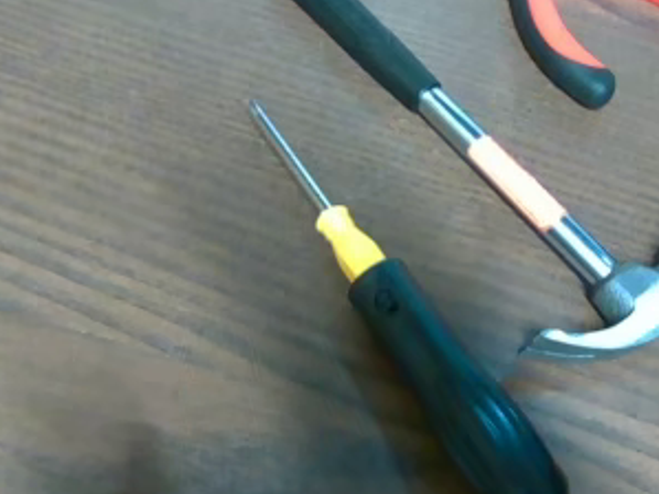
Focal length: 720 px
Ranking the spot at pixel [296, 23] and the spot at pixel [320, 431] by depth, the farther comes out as the spot at pixel [296, 23].
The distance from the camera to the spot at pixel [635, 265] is 20cm.
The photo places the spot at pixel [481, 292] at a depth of 21cm.
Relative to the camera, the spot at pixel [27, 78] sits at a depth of 23cm.
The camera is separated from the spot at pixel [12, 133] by 22cm.
